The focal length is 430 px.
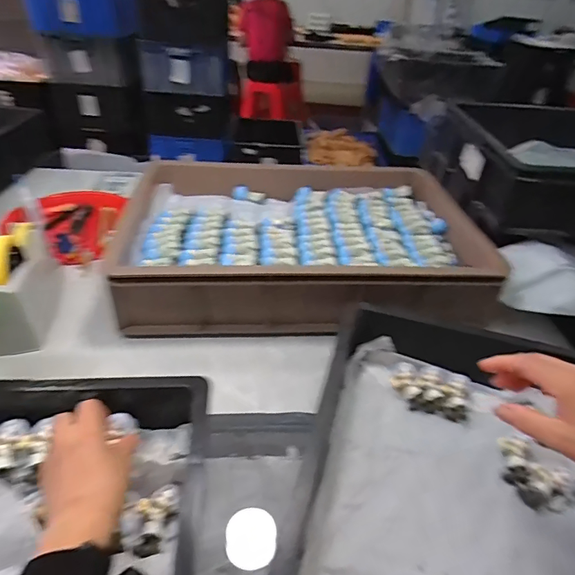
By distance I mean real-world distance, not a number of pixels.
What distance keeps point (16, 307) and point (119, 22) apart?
1.880 m

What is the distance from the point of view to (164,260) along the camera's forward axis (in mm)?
642

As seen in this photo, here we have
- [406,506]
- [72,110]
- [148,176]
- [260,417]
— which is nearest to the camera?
[406,506]

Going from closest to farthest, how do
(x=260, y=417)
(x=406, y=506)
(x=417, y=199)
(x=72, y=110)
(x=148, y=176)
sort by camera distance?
(x=406, y=506) → (x=260, y=417) → (x=148, y=176) → (x=417, y=199) → (x=72, y=110)

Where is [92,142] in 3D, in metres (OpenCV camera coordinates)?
(-0.939, -0.699, 2.090)

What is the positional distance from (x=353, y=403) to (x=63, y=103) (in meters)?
2.116

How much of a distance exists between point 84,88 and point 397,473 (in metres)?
2.145

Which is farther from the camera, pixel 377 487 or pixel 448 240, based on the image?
pixel 448 240

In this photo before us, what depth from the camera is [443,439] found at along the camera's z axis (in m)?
0.501

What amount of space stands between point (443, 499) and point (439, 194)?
0.535 meters

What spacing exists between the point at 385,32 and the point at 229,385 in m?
2.599

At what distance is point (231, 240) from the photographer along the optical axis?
2.297 feet

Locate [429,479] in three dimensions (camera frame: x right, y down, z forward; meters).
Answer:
(0.150, 0.202, 0.457)

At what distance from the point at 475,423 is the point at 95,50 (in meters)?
2.080

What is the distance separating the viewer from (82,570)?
289 millimetres

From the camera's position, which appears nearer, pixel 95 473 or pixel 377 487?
pixel 95 473

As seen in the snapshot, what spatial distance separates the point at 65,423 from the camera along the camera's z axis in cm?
37.5

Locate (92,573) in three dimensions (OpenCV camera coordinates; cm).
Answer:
(-13.2, 19.3, 29.3)

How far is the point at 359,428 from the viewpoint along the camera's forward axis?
19.79 inches

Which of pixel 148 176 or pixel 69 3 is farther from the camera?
pixel 69 3

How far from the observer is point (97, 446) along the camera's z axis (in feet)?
1.175

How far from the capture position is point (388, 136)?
6.396 ft

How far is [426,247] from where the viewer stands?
0.707 m
